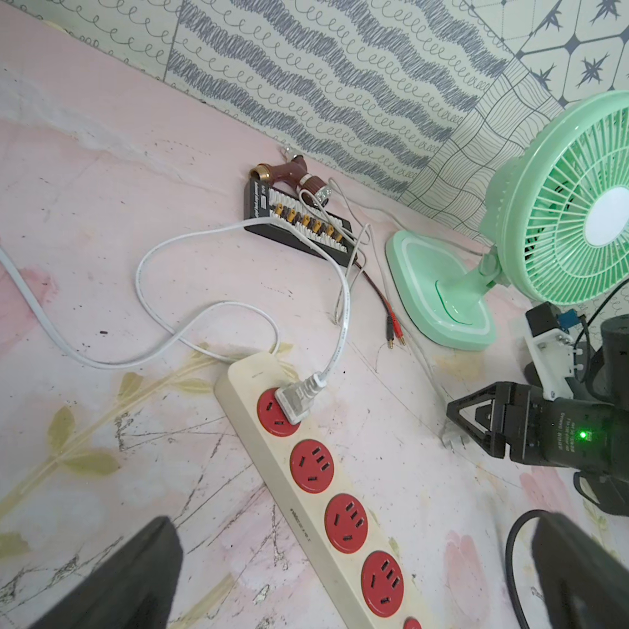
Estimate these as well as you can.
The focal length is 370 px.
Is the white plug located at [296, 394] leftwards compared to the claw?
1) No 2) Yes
2)
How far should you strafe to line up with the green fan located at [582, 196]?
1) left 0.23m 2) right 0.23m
2)
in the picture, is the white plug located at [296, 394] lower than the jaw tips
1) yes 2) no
2)
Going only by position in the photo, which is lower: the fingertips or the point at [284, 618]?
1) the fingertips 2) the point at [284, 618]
2)
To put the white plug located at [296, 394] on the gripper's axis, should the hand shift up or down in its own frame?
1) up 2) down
2)
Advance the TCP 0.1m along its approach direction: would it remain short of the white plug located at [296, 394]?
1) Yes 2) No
1)
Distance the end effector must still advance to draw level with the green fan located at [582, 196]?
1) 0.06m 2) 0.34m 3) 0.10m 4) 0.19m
2)
